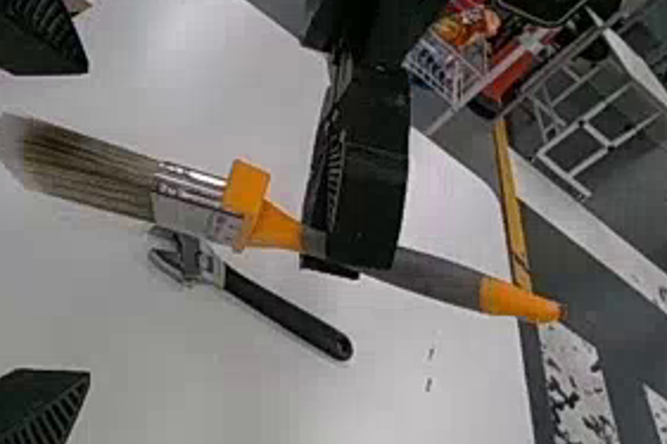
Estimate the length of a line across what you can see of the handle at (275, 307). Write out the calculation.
True size ≈ 12.7 cm
Edge pixels: (226, 277), (352, 355)
Size in the image = sqrt((352 - 226)^2 + (355 - 277)^2) = 148 px
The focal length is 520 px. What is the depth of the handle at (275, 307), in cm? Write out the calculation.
Distance from the camera = focal length * true size / size in the image = 520 * 12.7 / 148 = 44.6 cm
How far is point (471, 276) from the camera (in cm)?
21.3
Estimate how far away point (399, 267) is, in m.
0.21
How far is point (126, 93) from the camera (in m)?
0.47
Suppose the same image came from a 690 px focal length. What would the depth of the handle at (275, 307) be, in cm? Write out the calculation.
Distance from the camera = focal length * true size / size in the image = 690 * 12.7 / 148 = 59.2 cm
